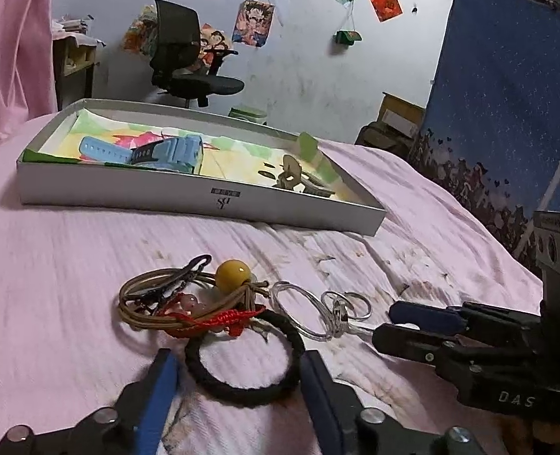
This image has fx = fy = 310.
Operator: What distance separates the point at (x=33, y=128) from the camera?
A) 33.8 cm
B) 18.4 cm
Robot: A) 33.8 cm
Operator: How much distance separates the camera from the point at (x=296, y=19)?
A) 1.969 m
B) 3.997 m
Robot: A) 1.969 m
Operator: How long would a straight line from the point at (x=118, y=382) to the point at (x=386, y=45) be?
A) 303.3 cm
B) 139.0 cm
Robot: A) 303.3 cm
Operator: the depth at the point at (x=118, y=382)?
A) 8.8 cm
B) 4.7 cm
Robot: A) 8.8 cm
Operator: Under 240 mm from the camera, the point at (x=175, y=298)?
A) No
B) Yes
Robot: B) Yes
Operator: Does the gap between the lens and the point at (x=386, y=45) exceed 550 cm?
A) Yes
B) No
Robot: B) No
